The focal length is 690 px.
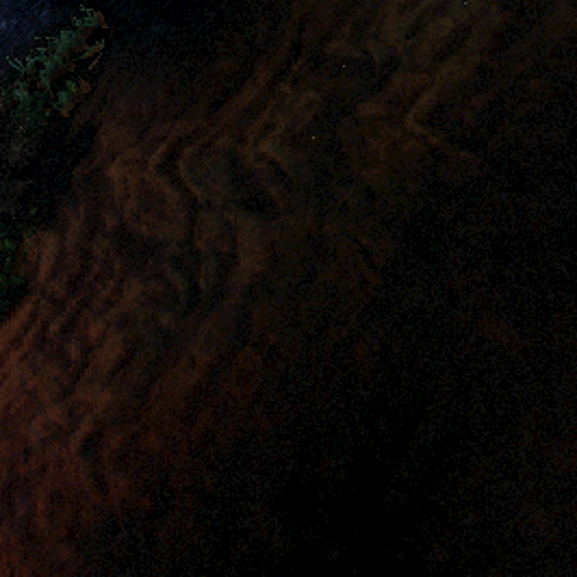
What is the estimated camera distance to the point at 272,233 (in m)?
3.02

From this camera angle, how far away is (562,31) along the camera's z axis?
2.65 metres

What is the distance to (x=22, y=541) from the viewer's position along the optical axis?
3081mm

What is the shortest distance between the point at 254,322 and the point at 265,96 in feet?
3.76

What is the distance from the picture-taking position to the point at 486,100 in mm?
2704

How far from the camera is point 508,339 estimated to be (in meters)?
2.39

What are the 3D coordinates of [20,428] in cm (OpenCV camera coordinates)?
(-131, 67, 338)

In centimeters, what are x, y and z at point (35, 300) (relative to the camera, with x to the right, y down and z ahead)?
(-139, 7, 372)

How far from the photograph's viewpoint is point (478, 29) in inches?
112

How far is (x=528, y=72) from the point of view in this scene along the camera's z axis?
2.67 meters

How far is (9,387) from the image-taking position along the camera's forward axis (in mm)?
3527

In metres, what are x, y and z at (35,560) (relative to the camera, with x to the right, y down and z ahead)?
(-1.06, 1.10, 3.02)

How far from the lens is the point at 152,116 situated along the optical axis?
3766 mm
